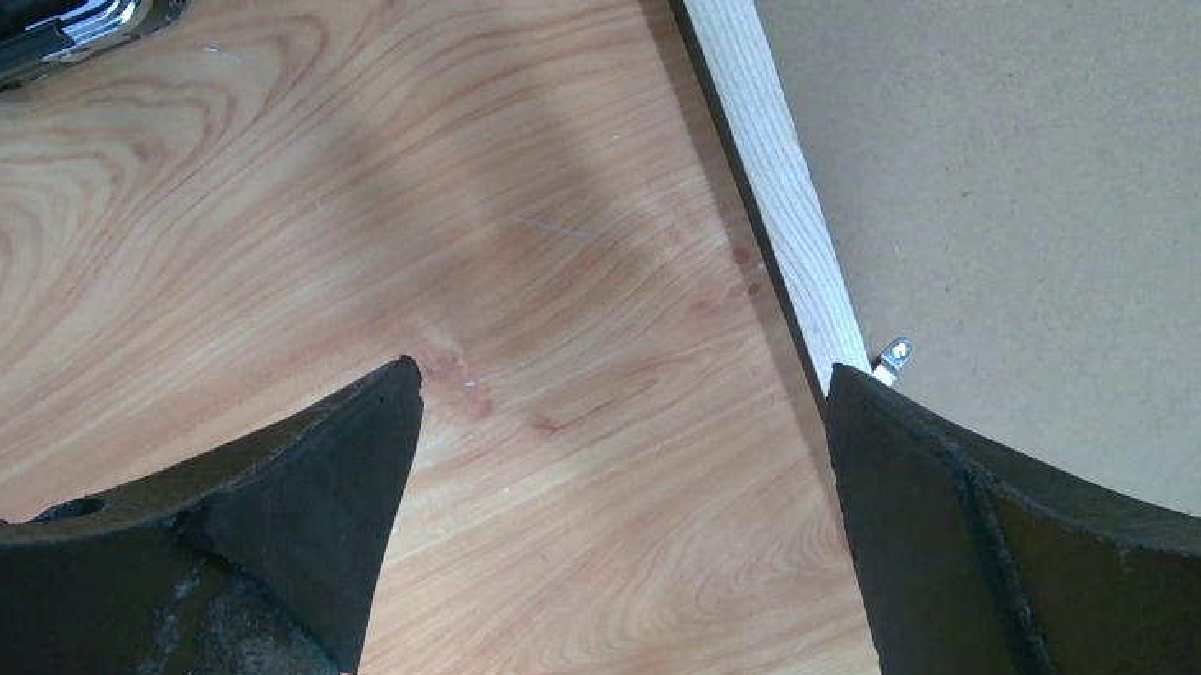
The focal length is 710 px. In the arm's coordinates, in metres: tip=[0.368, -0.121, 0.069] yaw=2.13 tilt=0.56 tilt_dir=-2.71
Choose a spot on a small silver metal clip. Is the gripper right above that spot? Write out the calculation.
Small silver metal clip: pixel (892, 358)
Going straight down, the gripper lands at: (605, 288)
Gap right in the picture ≈ 0.087 m
Gap up in the picture ≈ -0.021 m
Picture right, in the arm's axes = (cos(yaw), sin(yaw)) = (cos(2.13), sin(2.13)) = (-0.531, 0.848)
Picture up, in the arm's axes = (-sin(yaw), cos(yaw)) = (-0.848, -0.531)
Move = gap right × picture right + gap up × picture up = 0.087 × (-0.531, 0.848) + (-0.021) × (-0.848, -0.531) = (-0.028, 0.085) m
Goal = tip + move = (0.368, -0.121) + (-0.028, 0.085) = (0.340, -0.036) m
Length of the move = √((-0.028)² + 0.085²) = 0.089 m
Lined up (within 0.02 m)? 0.089 ≥ 0.02, so no
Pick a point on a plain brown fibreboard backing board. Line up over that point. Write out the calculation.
Plain brown fibreboard backing board: pixel (1042, 50)
Going straight down, the gripper lands at: (605, 288)
Gap right in the picture ≈ 0.120 m
Gap up in the picture ≈ 0.068 m
Picture right, in the arm's axes = (cos(yaw), sin(yaw)) = (cos(2.13), sin(2.13)) = (-0.531, 0.848)
Picture up, in the arm's axes = (-sin(yaw), cos(yaw)) = (-0.848, -0.531)
Move = gap right × picture right + gap up × picture up = 0.120 × (-0.531, 0.848) + 0.068 × (-0.848, -0.531) = (-0.121, 0.066) m
Goal = tip + move = (0.368, -0.121) + (-0.121, 0.066) = (0.247, -0.055) m
Length of the move = √((-0.121)² + 0.066²) = 0.138 m
Lined up already (within 0.02 m)? 0.138 ≥ 0.02, so no
